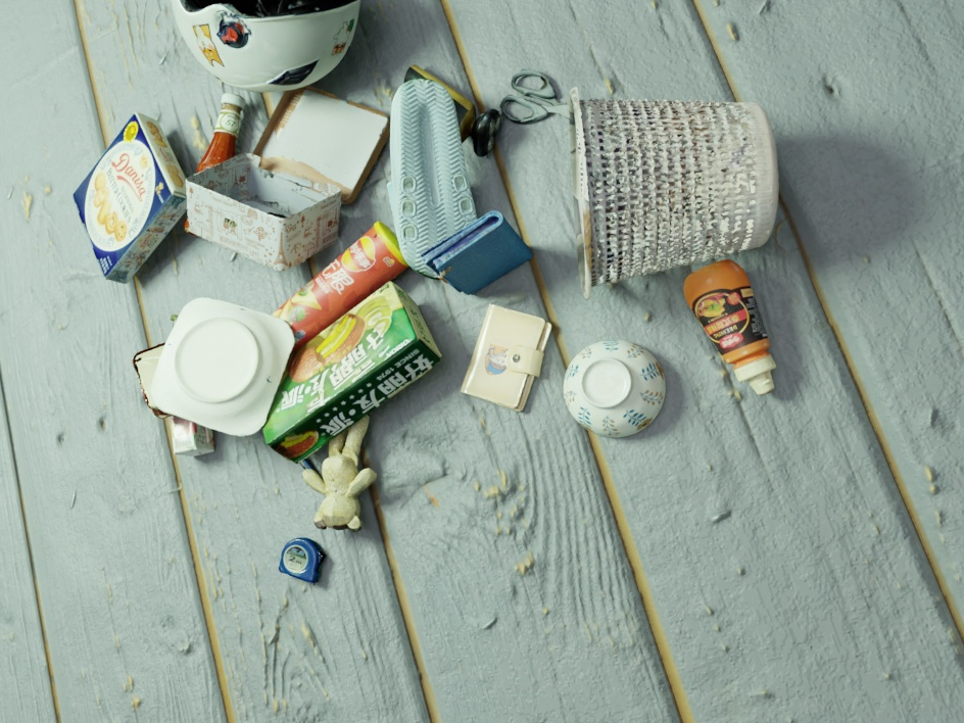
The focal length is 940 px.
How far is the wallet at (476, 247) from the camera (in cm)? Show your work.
Edge pixels: (442, 279), (516, 232)
True size parallel to the image plane ~ 10.4 cm
Size in pixels = sqrt((516 - 442)**2 + (279 - 232)**2) = 88 px
Depth = focal length * true size / size in pixels = 940 * 10.4 / 88 = 111.1 cm
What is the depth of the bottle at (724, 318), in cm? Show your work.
Edge pixels: (709, 264), (762, 394)
True size parallel to the image plane ~ 15.2 cm
Size in pixels = sqrt((762 - 709)**2 + (394 - 264)**2) = 140 px
Depth = focal length * true size / size in pixels = 940 * 15.2 / 140 = 102.1 cm
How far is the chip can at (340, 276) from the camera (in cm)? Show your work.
Edge pixels: (291, 328), (397, 240)
True size parallel to the image plane ~ 17.9 cm
Size in pixels = sqrt((397 - 291)**2 + (328 - 240)**2) = 138 px
Depth = focal length * true size / size in pixels = 940 * 17.9 / 138 = 121.9 cm
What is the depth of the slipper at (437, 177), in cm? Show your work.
Edge pixels: (402, 83), (439, 278)
True size parallel to the image plane ~ 24.5 cm
Size in pixels = sqrt((439 - 402)**2 + (278 - 83)**2) = 198 px
Depth = focal length * true size / size in pixels = 940 * 24.5 / 198 = 116.3 cm
